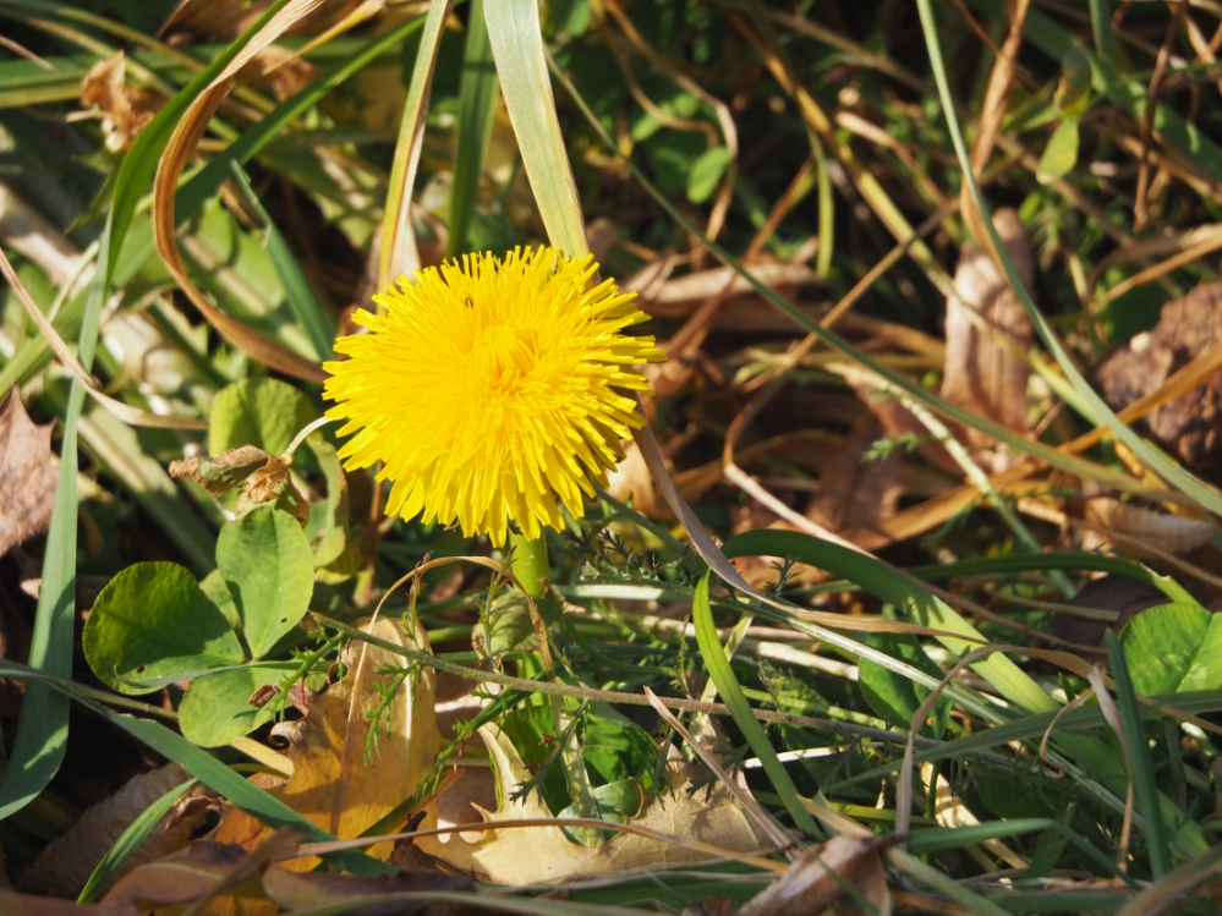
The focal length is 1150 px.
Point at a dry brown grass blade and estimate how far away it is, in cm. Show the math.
Position in the image: (725, 778)
Edges: (645, 689), (788, 848)
Apparent size = sqrt((788 - 645)^2 + (848 - 689)^2) = 214 px
Real size ≈ 2.4 cm
Distance = focal length * real size / apparent size = 1150 * 2.4 / 214 = 12.9 cm
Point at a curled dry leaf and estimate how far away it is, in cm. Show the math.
Position in the image: (568, 855)
Edges: (416, 840), (749, 823)
Apparent size = sqrt((749 - 416)^2 + (840 - 823)^2) = 333 px
Real size ≈ 4.2 cm
Distance = focal length * real size / apparent size = 1150 * 4.2 / 333 = 14.5 cm
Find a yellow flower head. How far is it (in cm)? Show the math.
Position in the image: (493, 389)
Edges: (341, 450), (652, 338)
Apparent size = sqrt((652 - 341)^2 + (450 - 338)^2) = 331 px
Real size ≈ 3.7 cm
Distance = focal length * real size / apparent size = 1150 * 3.7 / 331 = 12.9 cm
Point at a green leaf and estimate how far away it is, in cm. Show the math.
Position in the image: (745, 709)
Edges: (696, 587), (806, 834)
Apparent size = sqrt((806 - 696)^2 + (834 - 587)^2) = 270 px
Real size ≈ 3.2 cm
Distance = focal length * real size / apparent size = 1150 * 3.2 / 270 = 13.6 cm
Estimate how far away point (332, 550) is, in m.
0.166
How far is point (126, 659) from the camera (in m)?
0.153
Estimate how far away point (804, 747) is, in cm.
15.9
